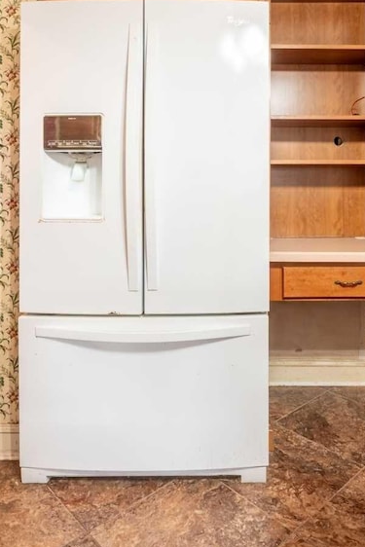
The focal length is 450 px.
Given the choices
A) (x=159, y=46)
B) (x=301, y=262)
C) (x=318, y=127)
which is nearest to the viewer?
(x=159, y=46)

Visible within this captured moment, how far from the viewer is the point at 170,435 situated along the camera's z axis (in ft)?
6.09

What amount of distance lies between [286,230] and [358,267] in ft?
2.23

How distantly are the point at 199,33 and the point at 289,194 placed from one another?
3.96 feet

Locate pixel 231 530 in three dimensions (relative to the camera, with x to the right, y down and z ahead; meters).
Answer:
(0.17, 0.87, 1.67)

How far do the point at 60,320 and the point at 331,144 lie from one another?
178 centimetres

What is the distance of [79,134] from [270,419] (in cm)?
172

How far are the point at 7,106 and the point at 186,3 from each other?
0.92 m

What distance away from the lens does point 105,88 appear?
167 cm

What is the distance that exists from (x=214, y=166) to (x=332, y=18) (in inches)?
59.7

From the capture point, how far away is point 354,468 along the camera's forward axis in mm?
1991

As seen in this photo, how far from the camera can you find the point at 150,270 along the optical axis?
5.72 feet

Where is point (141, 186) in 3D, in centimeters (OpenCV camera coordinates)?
(-15, -33, 169)

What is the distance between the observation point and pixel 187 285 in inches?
69.1

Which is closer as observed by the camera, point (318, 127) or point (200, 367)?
point (200, 367)

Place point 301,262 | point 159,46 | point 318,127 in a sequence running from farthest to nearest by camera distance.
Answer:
1. point 318,127
2. point 301,262
3. point 159,46

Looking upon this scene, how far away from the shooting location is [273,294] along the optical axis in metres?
2.04

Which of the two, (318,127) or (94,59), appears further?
(318,127)

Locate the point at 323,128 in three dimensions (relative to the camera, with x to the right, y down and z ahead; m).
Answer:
(0.83, -0.85, 2.51)

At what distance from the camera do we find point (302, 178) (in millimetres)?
2555

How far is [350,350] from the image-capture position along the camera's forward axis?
9.08 feet

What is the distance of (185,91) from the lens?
1.65 m
